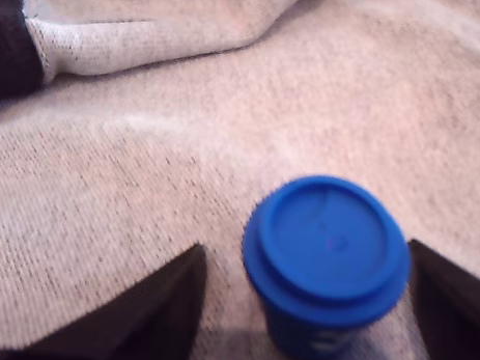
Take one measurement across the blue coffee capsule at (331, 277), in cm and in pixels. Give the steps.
True size: about 3.2 cm
Edge pixels: (264, 199), (371, 324)
Size in pixels = sqrt((371 - 264)^2 + (324 - 199)^2) = 165 px
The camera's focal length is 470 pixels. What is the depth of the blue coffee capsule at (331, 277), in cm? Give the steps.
Distance = focal length * true size / size in pixels = 470 * 3.2 / 165 = 9.1 cm
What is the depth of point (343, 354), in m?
0.12
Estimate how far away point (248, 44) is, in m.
0.22
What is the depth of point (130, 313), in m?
0.09
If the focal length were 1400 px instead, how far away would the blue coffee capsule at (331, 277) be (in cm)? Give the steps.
Distance = focal length * true size / size in pixels = 1400 * 3.2 / 165 = 27.2 cm
